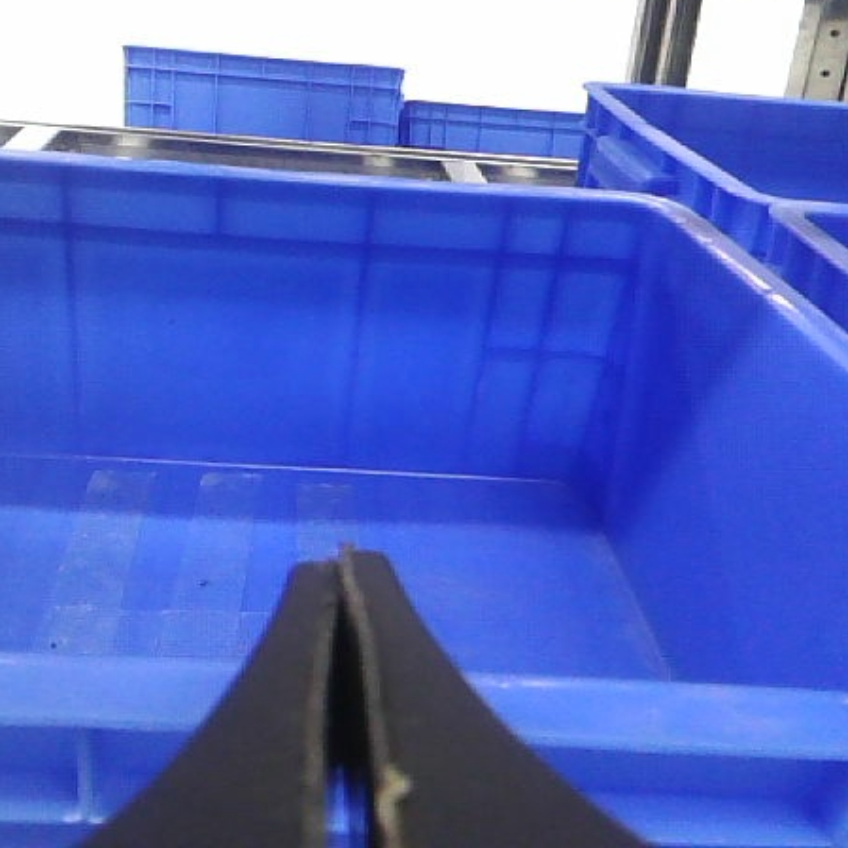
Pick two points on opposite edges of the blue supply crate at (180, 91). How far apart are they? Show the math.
Physical span ≈ 42.2 cm
Opposite edges: (128, 85), (399, 108)
Span in the image = √((399 - 128)² + (108 - 85)²) = 272 px
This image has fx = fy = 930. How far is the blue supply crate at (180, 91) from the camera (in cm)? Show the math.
Distance = focal length × physical span / span in the image = 930 × 42.2 / 272 = 144.3 cm
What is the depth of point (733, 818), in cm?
17.1
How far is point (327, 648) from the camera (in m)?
0.090
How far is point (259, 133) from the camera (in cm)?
146.2
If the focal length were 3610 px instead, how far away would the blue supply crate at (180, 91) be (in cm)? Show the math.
Distance = focal length × physical span / span in the image = 3610 × 42.2 / 272 = 560.1 cm
